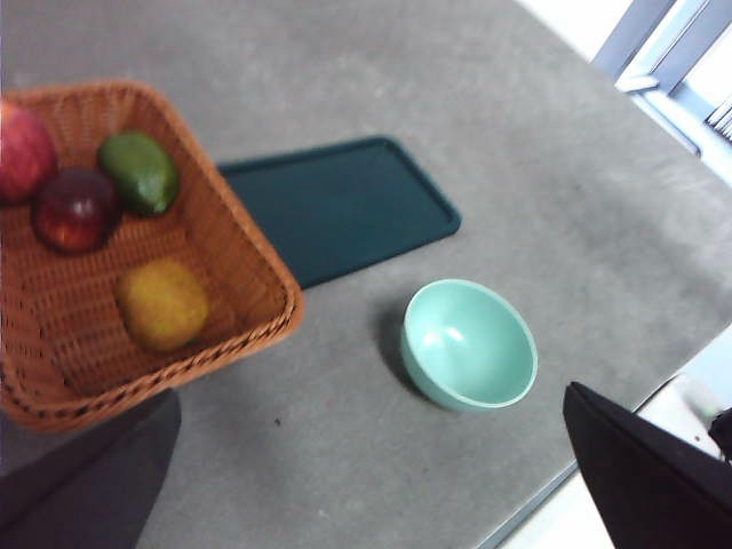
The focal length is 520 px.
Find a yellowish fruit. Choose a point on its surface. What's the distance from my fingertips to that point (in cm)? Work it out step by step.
Where the fingertips would meet: at (378, 399), depth: about 12.3 cm
Yellowish fruit: at (160, 303), depth: about 36.0 cm
Ahead = object depth - fingertip depth = 36.0 - 12.3 = 23.7 cm
Right of the fingertips: about -14.9 cm
Down from the fingertips: about -1.0 cm
Distance = sqrt(ahead^2 + right^2 + down^2) = sqrt(23.7^2 + (-14.9)^2 + (-1.0)^2) = 28.0 cm
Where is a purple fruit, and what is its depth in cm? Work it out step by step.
Location: (76, 209)
Opposite edges: (50, 246), (102, 176)
Size in pixels = sqrt((102 - 50)^2 + (246 - 176)^2) = 87 px
Real size: about 6.4 cm
Distance from the camera = focal length * real size / size in pixels = 520 * 6.4 / 87 = 38.3 cm
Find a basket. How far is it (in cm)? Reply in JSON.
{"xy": [246, 247], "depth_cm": 41.1}
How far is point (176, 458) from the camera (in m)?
0.356
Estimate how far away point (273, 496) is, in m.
0.362
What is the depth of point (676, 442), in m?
0.093
